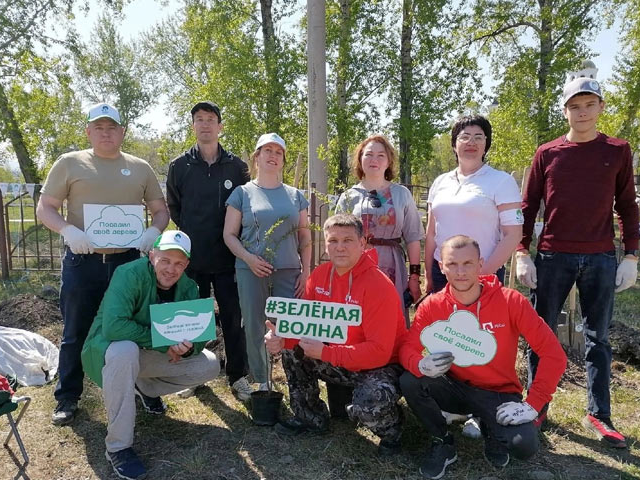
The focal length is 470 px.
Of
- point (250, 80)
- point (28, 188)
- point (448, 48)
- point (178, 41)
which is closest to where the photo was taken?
point (28, 188)

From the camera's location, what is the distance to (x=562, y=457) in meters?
2.97

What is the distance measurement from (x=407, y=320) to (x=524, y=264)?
3.48ft

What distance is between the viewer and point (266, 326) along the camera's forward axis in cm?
325

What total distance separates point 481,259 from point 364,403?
3.65ft

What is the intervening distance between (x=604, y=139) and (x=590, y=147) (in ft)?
0.38

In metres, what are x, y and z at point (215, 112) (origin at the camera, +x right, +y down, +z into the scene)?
(-0.80, -0.97, 3.55)

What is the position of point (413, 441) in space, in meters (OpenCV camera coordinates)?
(0.63, 1.35, 3.13)

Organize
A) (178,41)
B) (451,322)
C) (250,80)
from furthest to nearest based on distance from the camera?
1. (178,41)
2. (250,80)
3. (451,322)

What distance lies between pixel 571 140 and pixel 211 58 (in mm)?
10784

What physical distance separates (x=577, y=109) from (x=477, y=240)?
1007mm

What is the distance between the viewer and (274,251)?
3326 millimetres

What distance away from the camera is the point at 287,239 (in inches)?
134

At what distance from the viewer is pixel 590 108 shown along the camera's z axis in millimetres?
2891

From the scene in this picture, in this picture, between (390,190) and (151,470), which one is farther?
(390,190)

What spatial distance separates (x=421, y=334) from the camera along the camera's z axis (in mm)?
2805

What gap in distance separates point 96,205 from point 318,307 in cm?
172

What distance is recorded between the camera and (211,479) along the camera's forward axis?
277 cm

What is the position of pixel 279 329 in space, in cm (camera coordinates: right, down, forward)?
(-25, 56, 290)

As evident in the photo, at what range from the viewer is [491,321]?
271 cm

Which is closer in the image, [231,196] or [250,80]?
[231,196]

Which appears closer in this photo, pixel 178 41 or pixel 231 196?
pixel 231 196

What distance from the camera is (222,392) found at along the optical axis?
3.93 metres
